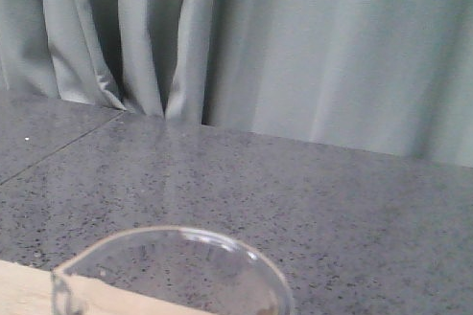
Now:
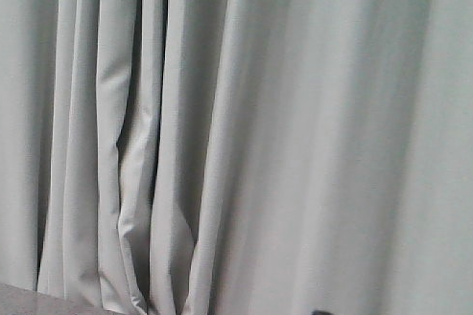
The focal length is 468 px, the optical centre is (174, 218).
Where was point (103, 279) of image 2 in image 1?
[56, 57]
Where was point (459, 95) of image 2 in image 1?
out of view
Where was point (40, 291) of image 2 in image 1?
out of view
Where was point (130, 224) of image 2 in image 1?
out of view
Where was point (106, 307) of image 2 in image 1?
[64, 97]
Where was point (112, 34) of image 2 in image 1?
out of view
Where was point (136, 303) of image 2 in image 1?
[105, 86]
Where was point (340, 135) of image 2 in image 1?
out of view
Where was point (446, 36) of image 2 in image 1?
out of view
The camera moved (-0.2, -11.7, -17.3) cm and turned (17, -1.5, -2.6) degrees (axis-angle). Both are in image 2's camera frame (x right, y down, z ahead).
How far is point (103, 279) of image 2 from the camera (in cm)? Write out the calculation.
Same point in image 1: (56, 57)
Lens distortion: small
Without the rotation = (56, 57) rotated by (-17, 1.5, 2.6) degrees = (79, 198)
Shift in y = 198 − 279 = -81 px
Pixels from centre = 198 − 218 = -20 px
Depth = (focal length × move down − pixels from centre × move ahead) / shift = (468 × (-11.7) − (-20) × (-17.3)) / (-81) = (-5475.6 − 346) / (-81) = -5821.6 / (-81) = 71.9 cm
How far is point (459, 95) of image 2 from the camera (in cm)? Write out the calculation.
Same point in image 1: out of view, so can't triangulate
Depth ≈ 55.1 cm
